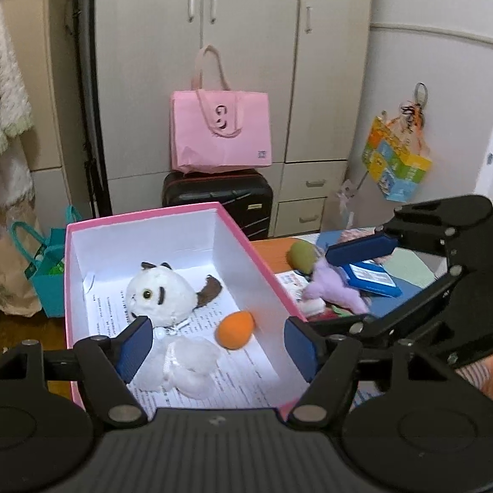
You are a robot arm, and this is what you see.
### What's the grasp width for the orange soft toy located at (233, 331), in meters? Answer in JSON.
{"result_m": 0.040}

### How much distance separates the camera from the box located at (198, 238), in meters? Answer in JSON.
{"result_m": 0.446}

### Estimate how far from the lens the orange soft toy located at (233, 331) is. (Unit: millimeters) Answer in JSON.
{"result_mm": 350}

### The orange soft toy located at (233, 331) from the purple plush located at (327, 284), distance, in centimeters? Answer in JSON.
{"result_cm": 15.2}

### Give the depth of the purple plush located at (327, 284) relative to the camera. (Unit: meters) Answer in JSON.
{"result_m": 0.408}

